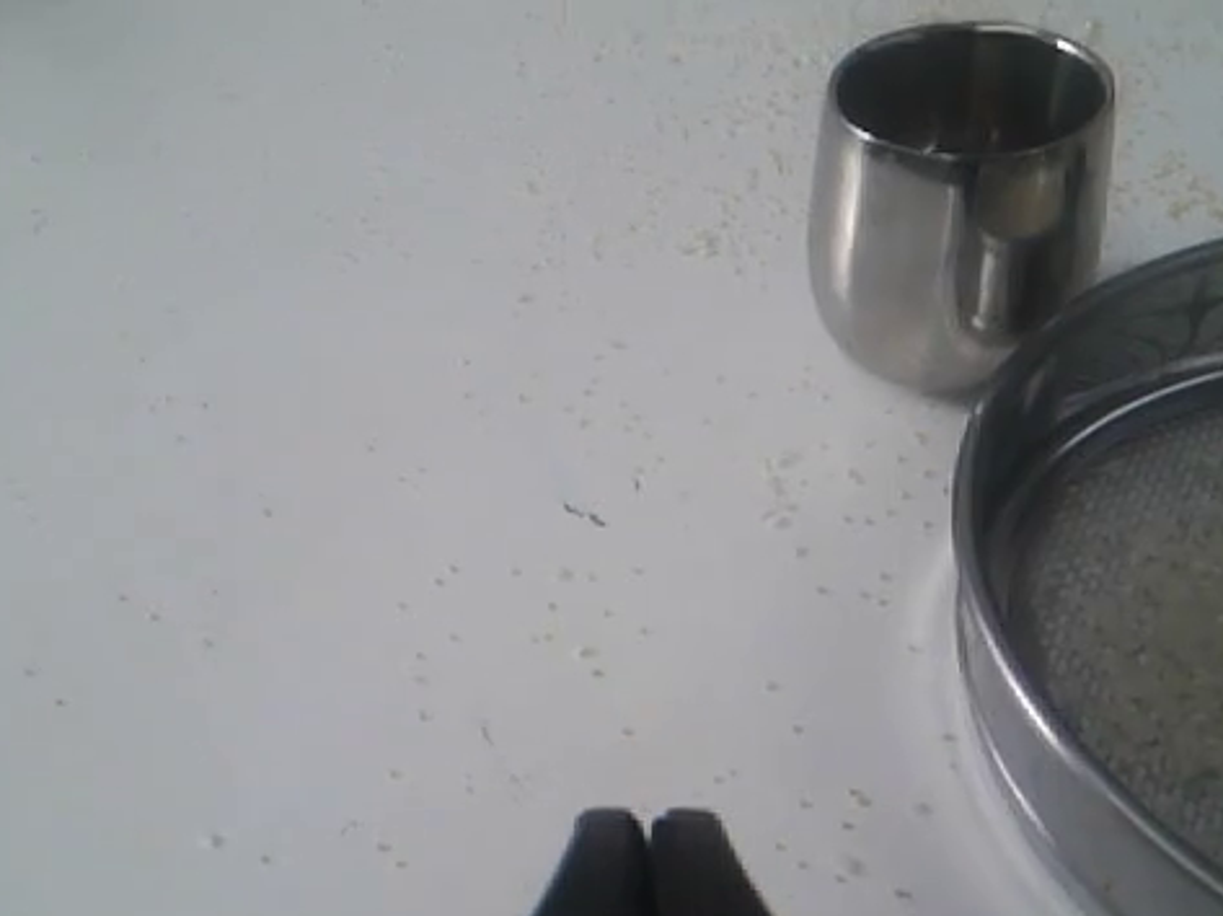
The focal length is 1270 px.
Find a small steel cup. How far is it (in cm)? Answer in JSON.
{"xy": [968, 130], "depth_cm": 34.0}
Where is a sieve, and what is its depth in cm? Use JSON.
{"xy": [1208, 479], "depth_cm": 30.6}
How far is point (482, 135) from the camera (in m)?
0.456
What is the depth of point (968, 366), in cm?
32.0
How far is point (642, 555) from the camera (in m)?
0.307
